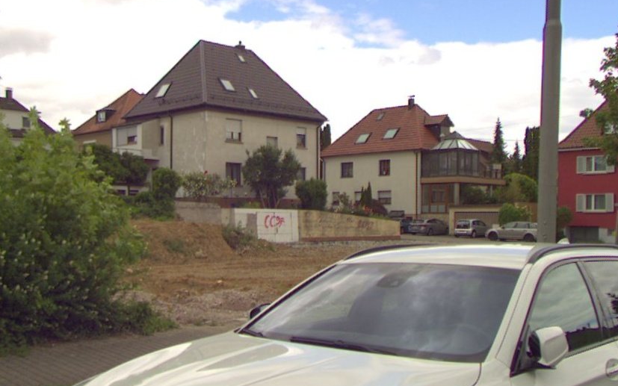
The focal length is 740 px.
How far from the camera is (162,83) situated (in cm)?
5164

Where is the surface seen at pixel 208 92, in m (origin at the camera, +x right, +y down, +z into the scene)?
(-6.48, -6.23, 47.41)

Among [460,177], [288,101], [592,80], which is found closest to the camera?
[592,80]

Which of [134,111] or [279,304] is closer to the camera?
[279,304]

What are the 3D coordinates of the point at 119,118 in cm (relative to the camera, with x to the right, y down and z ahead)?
(-1543, -586, 5905)

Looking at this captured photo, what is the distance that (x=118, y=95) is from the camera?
2507 inches

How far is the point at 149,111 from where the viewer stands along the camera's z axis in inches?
1983

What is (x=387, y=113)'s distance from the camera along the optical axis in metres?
77.4

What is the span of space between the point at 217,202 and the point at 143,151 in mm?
9096

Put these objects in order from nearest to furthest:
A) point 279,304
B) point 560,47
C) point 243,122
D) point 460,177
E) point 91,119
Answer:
1. point 279,304
2. point 560,47
3. point 243,122
4. point 91,119
5. point 460,177

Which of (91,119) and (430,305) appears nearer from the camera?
(430,305)

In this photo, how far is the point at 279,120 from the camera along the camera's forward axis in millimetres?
51856

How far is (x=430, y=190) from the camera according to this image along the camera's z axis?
7162 cm

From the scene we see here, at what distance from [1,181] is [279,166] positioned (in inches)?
1563

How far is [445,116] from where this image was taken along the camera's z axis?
73571 mm

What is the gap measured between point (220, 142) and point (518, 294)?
44.9m

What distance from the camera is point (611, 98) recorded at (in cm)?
1311

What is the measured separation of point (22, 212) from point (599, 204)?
58280 mm

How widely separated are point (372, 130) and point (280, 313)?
72339mm

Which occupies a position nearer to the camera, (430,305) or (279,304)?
(279,304)

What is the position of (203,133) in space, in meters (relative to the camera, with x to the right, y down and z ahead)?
(-6.79, -3.66, 47.02)

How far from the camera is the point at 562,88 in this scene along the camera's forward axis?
40.5 feet

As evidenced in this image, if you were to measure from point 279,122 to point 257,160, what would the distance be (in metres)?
5.99
